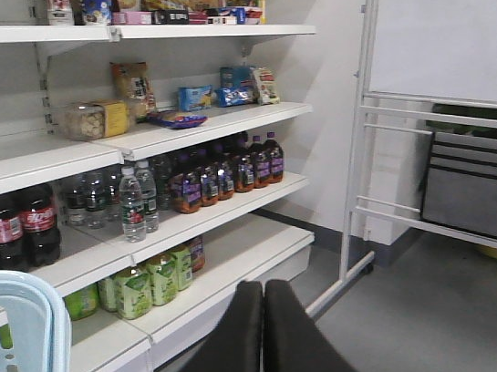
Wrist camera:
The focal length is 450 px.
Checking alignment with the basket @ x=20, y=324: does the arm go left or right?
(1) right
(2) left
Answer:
(2) left
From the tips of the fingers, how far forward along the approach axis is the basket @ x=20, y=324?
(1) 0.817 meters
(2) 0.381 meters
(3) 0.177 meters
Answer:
(3) 0.177 meters
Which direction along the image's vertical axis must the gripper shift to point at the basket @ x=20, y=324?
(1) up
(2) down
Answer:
(2) down
